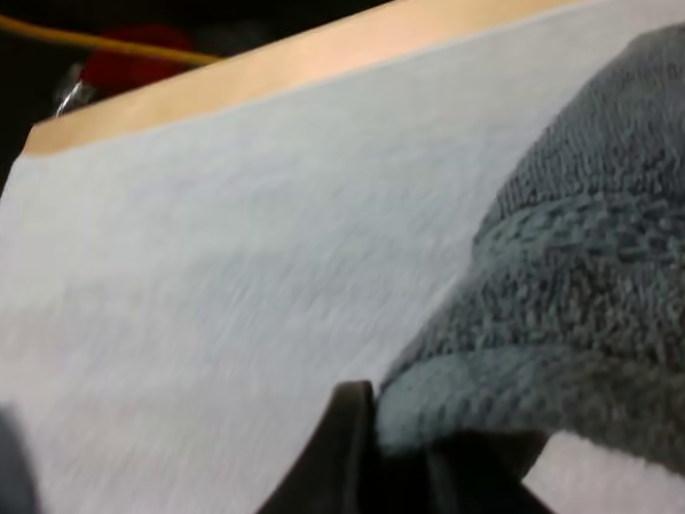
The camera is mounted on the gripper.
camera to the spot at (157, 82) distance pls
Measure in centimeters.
Maybe 65.1 cm.
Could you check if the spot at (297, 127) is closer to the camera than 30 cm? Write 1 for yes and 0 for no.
0
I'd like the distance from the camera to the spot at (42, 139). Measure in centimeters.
Roughly 74.2 cm from the viewpoint.
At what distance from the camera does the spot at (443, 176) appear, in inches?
16.3 in.
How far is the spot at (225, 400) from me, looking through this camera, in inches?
The camera is 17.9 in from the spot at (225, 400).
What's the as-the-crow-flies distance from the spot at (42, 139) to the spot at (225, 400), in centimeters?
About 43.1 cm.
